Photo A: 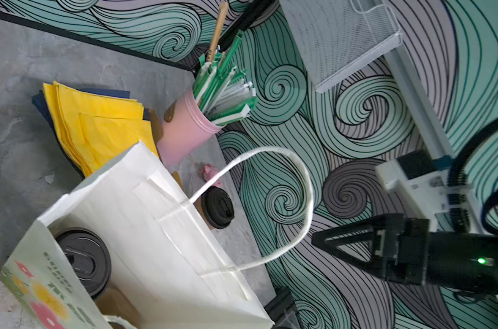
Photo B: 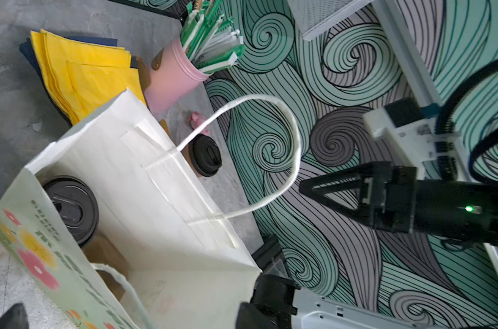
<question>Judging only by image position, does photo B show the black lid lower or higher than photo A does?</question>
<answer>Higher.</answer>
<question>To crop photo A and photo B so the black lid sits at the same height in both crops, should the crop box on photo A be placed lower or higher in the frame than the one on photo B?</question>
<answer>Lower.</answer>
